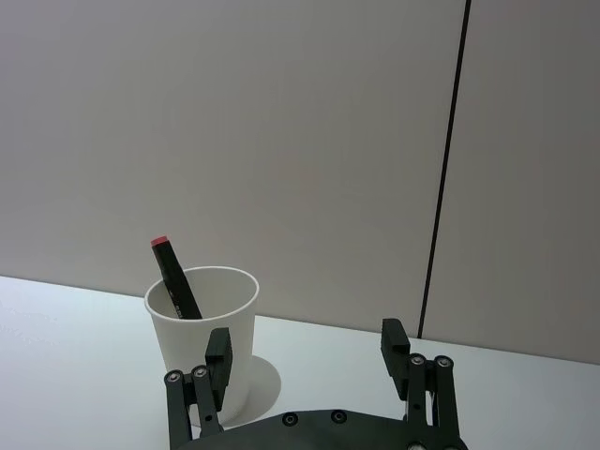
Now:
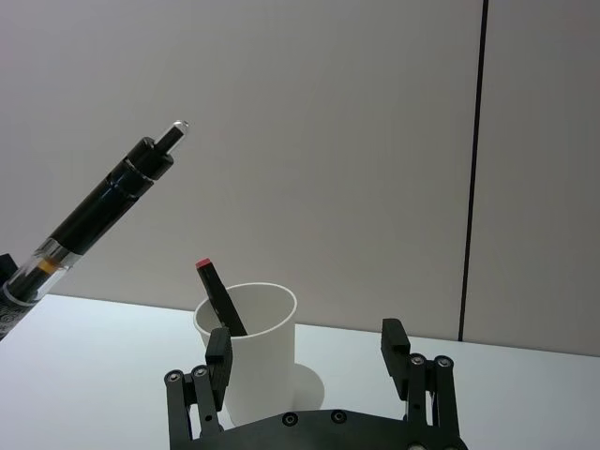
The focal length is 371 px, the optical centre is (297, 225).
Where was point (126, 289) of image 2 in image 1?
[71, 270]
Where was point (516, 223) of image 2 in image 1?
[481, 223]
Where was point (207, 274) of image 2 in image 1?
[163, 253]
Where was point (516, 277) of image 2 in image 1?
[476, 278]
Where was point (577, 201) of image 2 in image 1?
[540, 205]
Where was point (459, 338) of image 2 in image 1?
[419, 336]
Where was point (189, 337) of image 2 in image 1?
[139, 323]
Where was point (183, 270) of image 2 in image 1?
[137, 253]
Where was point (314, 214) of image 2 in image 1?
[282, 201]
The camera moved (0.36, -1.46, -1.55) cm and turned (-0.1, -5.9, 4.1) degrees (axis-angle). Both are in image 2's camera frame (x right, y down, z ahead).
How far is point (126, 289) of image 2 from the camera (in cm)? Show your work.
Match in image 1: (71, 270)
Lens distortion: small
With the camera's turn undone = (71, 270) rotated by (0.1, 5.9, -4.1) degrees = (124, 281)
Shift in y = 281 - 289 = -8 px, too small to triangulate
Estimated depth: about 56.0 cm
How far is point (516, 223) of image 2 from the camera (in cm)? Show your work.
Match in image 1: (481, 223)
Lens distortion: small
With the camera's turn undone = (481, 223) rotated by (0.1, 5.9, -4.1) degrees = (531, 207)
Shift in y = 207 - 223 = -16 px
Pixels from centre = 207 - 225 = -18 px
Depth = (focal length * move down - pixels from centre * move ahead) / shift = (371 * (-1.46) - (-18) * (-1.55)) / (-16) = (-541.66 - 27.9) / (-16) = -569.56 / (-16) = 35.6 cm
